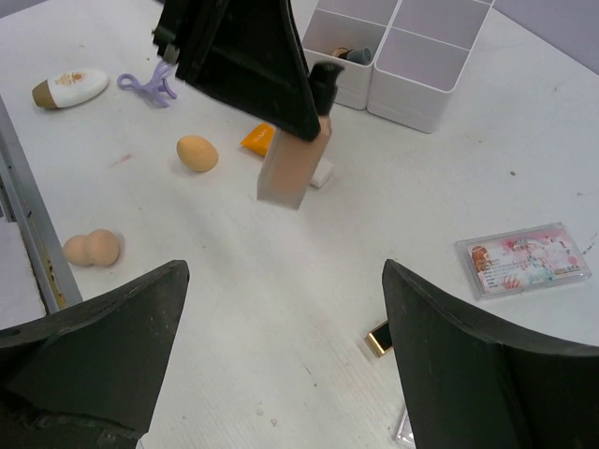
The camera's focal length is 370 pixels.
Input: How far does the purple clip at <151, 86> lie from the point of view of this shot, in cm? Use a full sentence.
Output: The picture puts the purple clip at <151, 86> at a depth of 49.9 cm.
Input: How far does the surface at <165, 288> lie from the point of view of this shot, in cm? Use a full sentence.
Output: The picture puts the surface at <165, 288> at a depth of 12.6 cm.
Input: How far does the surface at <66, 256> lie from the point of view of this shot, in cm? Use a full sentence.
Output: The picture puts the surface at <66, 256> at a depth of 37.8 cm.
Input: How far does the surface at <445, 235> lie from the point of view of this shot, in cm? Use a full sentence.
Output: The picture puts the surface at <445, 235> at a depth of 39.6 cm.
